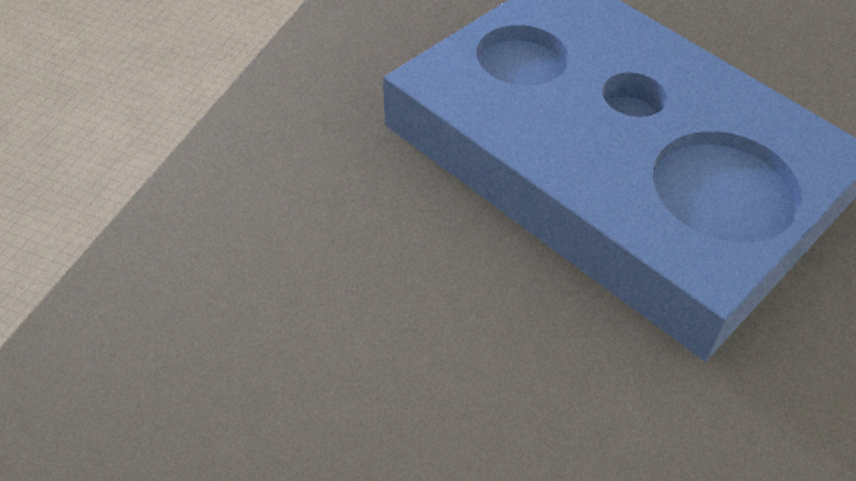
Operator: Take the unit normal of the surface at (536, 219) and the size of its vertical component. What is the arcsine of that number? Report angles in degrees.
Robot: 0
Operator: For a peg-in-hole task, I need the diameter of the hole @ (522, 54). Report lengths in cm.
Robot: 4
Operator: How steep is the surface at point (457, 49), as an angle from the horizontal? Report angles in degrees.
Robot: 0
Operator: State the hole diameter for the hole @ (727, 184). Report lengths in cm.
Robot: 5
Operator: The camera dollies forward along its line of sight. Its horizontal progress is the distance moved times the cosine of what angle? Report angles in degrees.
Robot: 51
